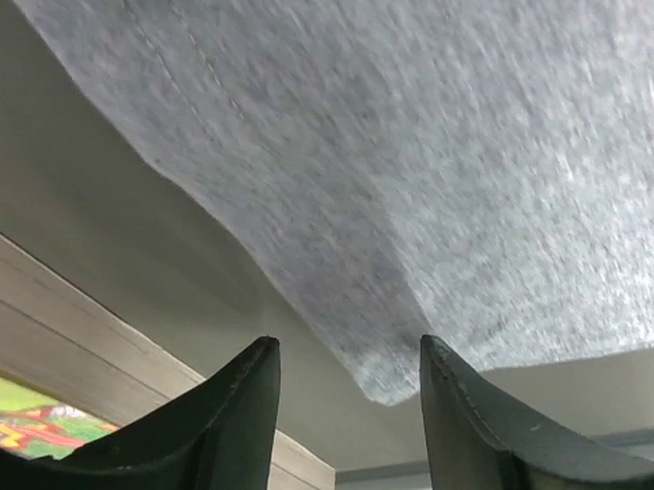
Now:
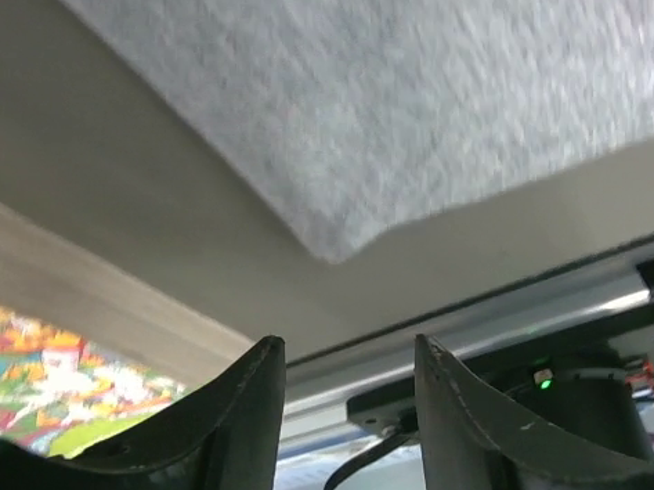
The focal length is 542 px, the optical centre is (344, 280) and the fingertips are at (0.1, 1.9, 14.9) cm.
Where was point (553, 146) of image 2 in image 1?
[610, 337]
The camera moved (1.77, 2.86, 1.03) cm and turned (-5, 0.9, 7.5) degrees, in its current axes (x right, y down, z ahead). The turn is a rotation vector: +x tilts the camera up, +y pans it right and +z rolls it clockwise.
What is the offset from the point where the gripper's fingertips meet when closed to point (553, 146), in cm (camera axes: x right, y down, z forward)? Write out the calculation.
Same point in image 1: (610, 337)
Lens distortion: small
Without the rotation = (610, 337) rotated by (5, -0.9, -7.5) degrees = (601, 255)
Parallax in y = 255 - 146 = 109 px
Pixels from centre = 255 - 280 = -25 px
Depth = (focal length · move down - pixels from centre · move ahead) / parallax = (542 · 2.86 - (-25) · 1.03) / 109 = (1550.12 - (-25.75)) / 109 = 1575.87 / 109 = 14.5 cm
Right of the camera = (x - centre x) · depth / focal length = (553 - 344) · 14.5 / 542 = 5.6 cm
Down from the camera = (y - centre y) · depth / focal length = (146 - 280) · 14.5 / 542 = -3.6 cm
Offset = (right, down, depth) - fingertips = (5.6, -3.6, 14.5) - (0.1, 1.9, 14.9) = (5.5, -5.5, -0.4) cm
If I closed now, would that point be between the fingertips? no
